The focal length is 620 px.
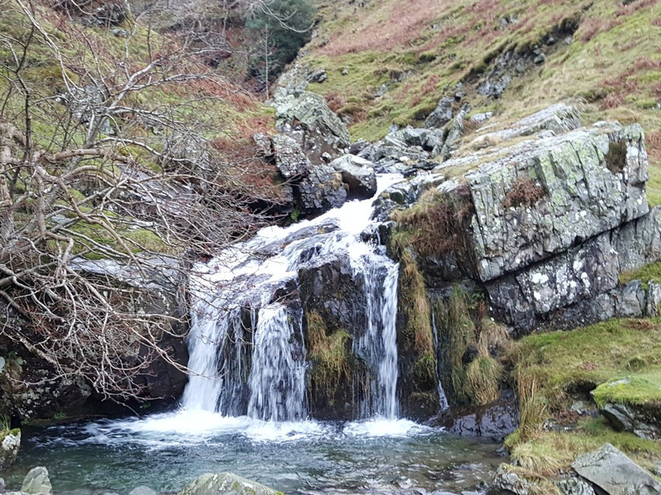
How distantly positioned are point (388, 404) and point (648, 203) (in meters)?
5.86

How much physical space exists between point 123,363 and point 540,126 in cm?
1040

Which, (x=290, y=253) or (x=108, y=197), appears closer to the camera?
(x=108, y=197)

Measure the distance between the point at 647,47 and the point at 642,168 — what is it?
1067 centimetres

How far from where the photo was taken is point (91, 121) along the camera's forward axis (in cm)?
942

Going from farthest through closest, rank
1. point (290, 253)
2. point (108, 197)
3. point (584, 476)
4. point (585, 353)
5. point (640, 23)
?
point (640, 23)
point (290, 253)
point (585, 353)
point (108, 197)
point (584, 476)

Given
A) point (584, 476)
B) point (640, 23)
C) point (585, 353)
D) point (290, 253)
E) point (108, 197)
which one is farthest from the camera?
point (640, 23)

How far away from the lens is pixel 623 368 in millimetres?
9559

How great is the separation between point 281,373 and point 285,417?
0.81 meters

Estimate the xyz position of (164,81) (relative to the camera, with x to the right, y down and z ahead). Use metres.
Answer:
(-2.36, -2.36, 8.81)

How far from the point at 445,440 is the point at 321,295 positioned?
3.50m

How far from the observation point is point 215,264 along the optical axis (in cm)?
1078

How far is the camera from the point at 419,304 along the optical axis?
11324mm

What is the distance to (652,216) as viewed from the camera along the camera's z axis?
11472 millimetres

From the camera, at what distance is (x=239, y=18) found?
116ft

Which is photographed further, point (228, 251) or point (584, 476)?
point (228, 251)

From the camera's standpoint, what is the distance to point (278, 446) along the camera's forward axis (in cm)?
944

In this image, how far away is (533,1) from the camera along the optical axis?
28466 mm

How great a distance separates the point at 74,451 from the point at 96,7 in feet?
53.3

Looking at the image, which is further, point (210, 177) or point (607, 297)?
point (210, 177)

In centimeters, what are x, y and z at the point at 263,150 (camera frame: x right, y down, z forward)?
(-183, -265, 1702)

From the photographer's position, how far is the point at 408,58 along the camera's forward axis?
30924mm

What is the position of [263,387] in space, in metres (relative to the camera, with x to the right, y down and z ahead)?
(-1.22, 2.56, 11.30)
